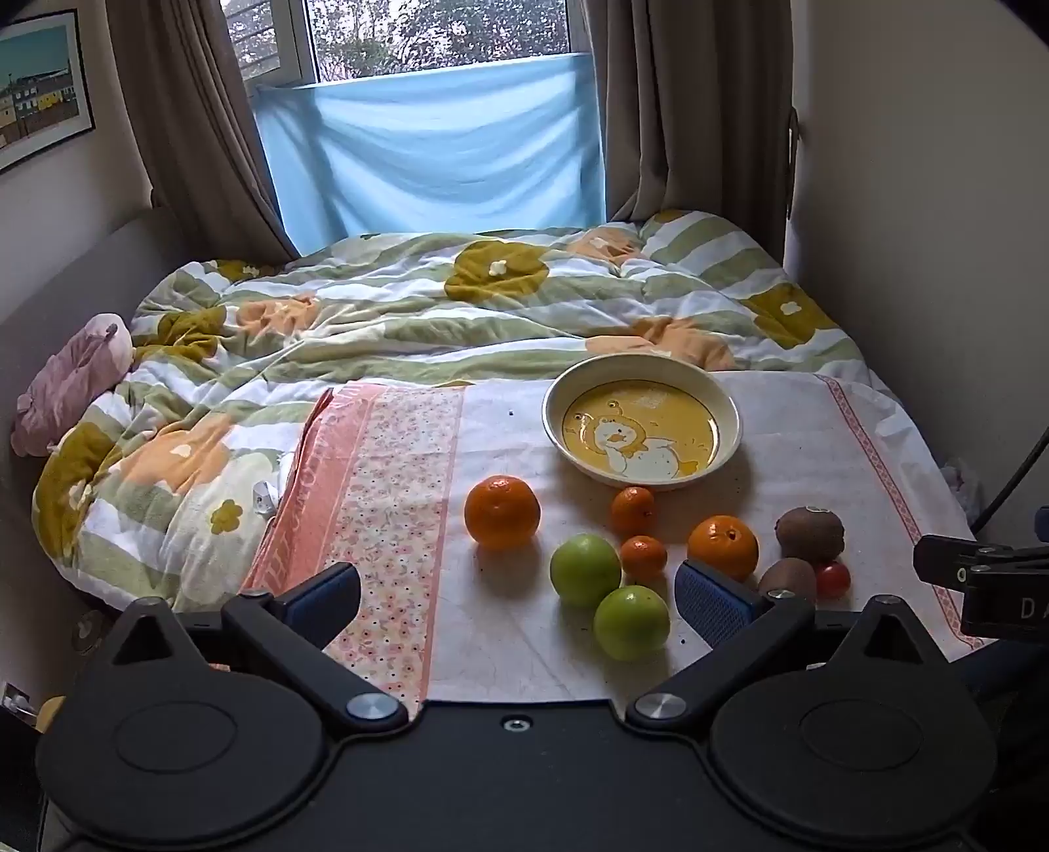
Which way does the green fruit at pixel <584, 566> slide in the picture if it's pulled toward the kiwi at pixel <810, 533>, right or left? right
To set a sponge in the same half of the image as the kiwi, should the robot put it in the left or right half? right
